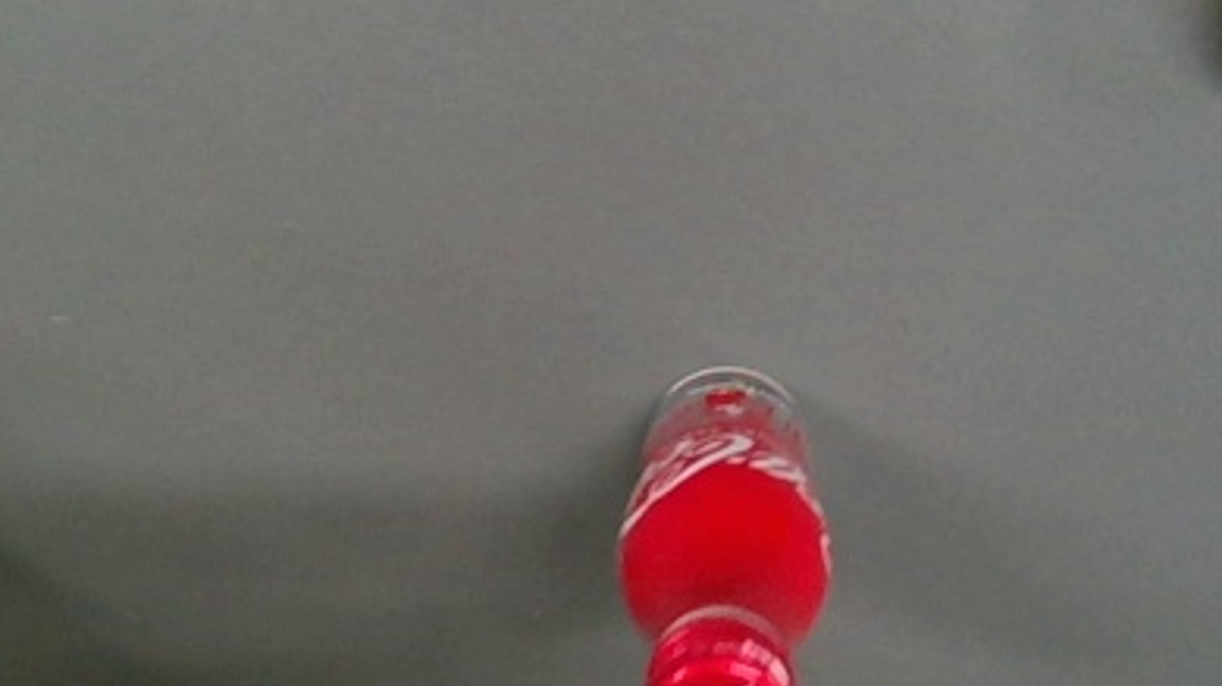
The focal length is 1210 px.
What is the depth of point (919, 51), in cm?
36.9
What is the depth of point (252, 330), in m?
0.394
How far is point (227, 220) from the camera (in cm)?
38.7
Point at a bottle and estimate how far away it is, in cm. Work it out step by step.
Location: (722, 524)
Edges: (621, 574), (828, 574)
Size in pixels = 828 - 621 = 207 px
Actual size ≈ 4.4 cm
Depth = focal length · actual size / size in pixels = 1210 · 4.4 / 207 = 25.7 cm
